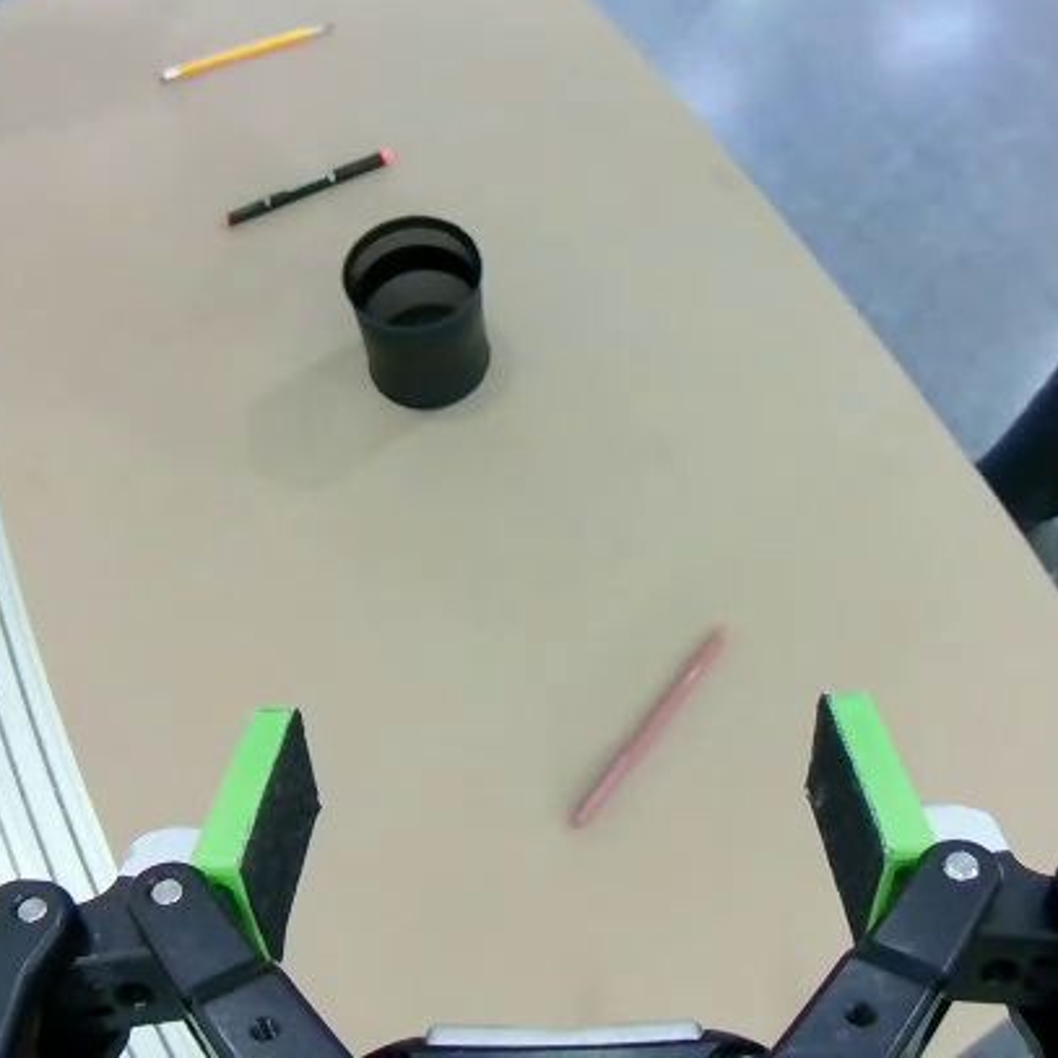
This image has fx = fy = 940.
Does the width of the pen holder at (417, 266) fall short of 10 cm?
=> yep
So if the yellow-orange pencil at (300, 32) were to go to where the pen holder at (417, 266) is, what's that move in the camera's left/right, up/down and forward/back? Answer in cm. Count right and down and forward as positive.
=> 13.8, 26.0, -18.0
